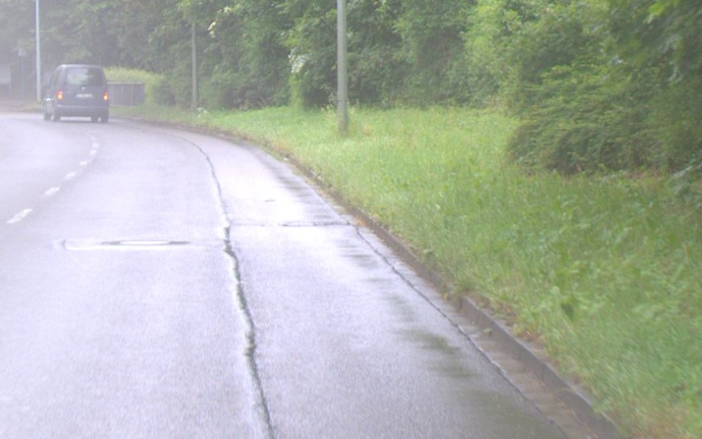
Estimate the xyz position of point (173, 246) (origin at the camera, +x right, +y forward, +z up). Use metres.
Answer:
(-1.46, 23.00, -0.23)

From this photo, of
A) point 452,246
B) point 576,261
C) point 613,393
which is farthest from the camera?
point 452,246

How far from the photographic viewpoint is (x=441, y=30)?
196 feet

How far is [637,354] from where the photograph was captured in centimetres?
1239

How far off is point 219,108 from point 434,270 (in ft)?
192

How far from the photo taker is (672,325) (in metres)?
13.1

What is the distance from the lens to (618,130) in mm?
27906

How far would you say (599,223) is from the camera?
18.4 metres

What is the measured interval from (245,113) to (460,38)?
1440 cm

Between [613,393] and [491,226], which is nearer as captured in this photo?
[613,393]

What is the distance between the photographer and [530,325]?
608 inches

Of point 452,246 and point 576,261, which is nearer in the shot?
point 576,261

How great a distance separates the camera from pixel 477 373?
1374 cm

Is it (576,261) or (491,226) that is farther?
(491,226)

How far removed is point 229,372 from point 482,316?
135 inches

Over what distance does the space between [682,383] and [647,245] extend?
6.10 m

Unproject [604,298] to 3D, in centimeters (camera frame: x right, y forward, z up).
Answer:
(133, 1473, -41)

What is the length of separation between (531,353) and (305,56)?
63.7 m

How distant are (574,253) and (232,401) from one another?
5184mm

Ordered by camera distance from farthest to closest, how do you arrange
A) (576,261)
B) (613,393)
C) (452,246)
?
(452,246), (576,261), (613,393)

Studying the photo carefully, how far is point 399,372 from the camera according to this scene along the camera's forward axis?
13840 mm

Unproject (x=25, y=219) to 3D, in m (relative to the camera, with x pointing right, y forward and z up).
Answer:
(-3.07, 26.32, -0.01)

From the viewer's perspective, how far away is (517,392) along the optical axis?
1311 cm
